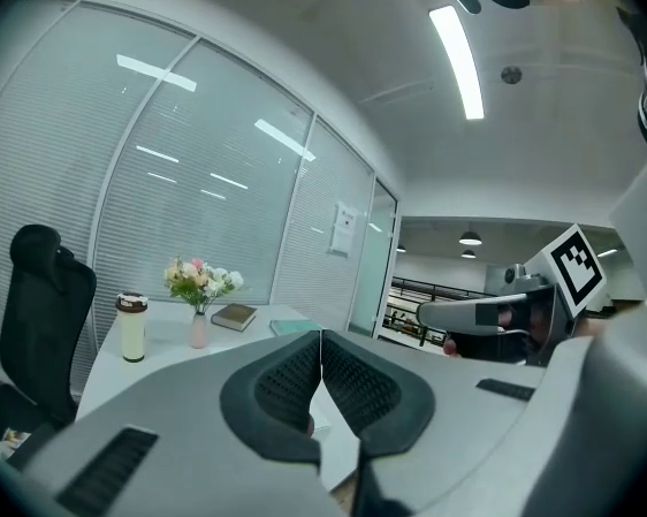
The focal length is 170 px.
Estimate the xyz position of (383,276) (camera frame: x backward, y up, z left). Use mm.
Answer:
(-2879, -319, -1024)

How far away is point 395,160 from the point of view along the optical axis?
2.626 metres

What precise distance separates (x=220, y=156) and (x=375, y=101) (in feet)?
7.795

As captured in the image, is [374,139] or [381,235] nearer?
[374,139]

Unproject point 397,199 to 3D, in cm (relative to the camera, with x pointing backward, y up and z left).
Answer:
(-286.5, 103.3, -132.5)

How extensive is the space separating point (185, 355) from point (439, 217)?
337.6 centimetres

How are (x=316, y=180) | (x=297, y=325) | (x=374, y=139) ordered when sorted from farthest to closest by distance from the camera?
(x=374, y=139)
(x=316, y=180)
(x=297, y=325)

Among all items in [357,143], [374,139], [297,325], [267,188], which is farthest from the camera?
[374,139]

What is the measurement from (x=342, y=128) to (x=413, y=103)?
1492 mm

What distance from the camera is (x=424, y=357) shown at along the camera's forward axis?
6.8 cm

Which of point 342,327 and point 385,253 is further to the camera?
point 385,253

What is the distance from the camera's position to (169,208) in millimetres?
722

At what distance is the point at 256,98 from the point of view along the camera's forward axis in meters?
0.913

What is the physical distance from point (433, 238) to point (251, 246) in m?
4.786

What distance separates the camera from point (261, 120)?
3.249ft

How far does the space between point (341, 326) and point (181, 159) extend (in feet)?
6.964

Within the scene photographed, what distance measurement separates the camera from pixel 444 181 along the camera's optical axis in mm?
2548

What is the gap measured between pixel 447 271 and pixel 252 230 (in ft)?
16.372

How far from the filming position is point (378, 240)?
2.560 m

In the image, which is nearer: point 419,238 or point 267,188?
point 267,188

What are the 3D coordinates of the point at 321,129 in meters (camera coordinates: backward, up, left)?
(-1.410, 1.224, 0.012)

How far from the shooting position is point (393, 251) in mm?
2906

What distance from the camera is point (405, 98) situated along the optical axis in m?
1.732
